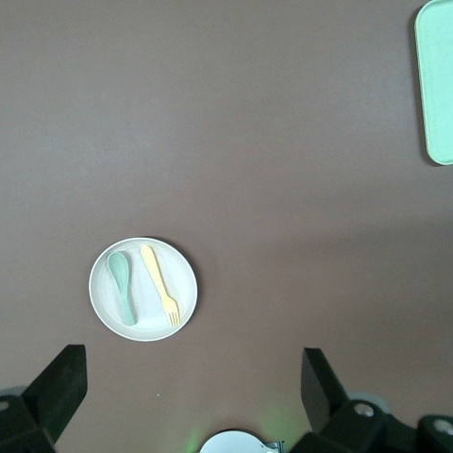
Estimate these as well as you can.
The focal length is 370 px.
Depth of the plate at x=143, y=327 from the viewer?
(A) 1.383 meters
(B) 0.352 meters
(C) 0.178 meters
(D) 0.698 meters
D
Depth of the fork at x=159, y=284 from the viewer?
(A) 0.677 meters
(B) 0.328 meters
A
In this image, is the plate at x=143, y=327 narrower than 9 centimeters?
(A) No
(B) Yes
A
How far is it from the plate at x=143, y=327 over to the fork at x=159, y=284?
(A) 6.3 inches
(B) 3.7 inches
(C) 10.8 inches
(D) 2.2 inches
B
